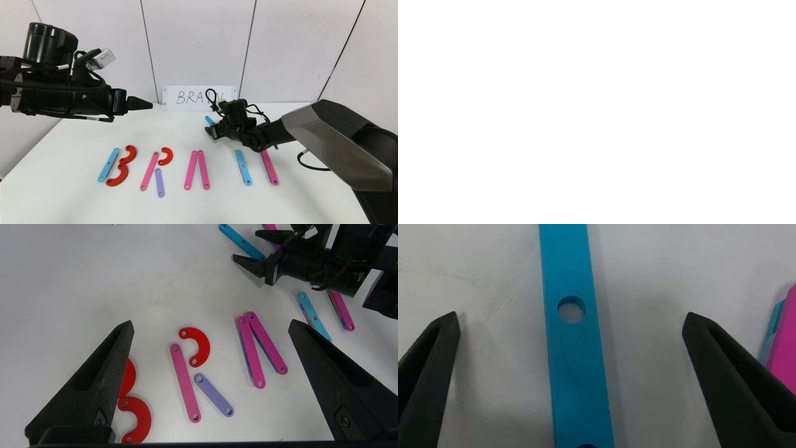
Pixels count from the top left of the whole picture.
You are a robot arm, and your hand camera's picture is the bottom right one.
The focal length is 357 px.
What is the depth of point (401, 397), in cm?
9.2
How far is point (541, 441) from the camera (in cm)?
11.7
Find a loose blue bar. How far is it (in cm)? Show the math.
Location: (575, 359)
Edges: (546, 333), (599, 328)
Size in pixels = √((599 − 546)² + (333 − 328)²) = 53 px
Real size ≈ 1.8 cm
Depth = focal length × real size / size in pixels = 357 × 1.8 / 53 = 12.1 cm
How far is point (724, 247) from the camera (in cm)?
13.9
